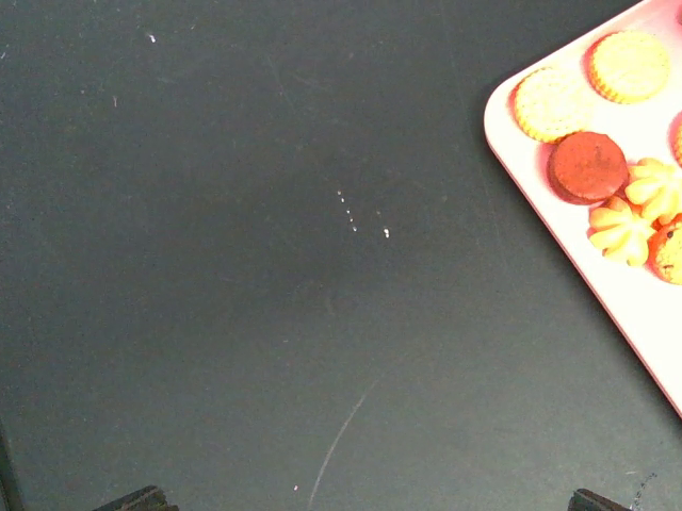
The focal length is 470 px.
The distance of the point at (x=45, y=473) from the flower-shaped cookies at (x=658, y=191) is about 40.6 centimeters.
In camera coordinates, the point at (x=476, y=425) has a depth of 26.4 centimeters.
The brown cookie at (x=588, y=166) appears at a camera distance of 26.5 centimeters.
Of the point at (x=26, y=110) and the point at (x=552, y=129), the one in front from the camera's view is the point at (x=552, y=129).
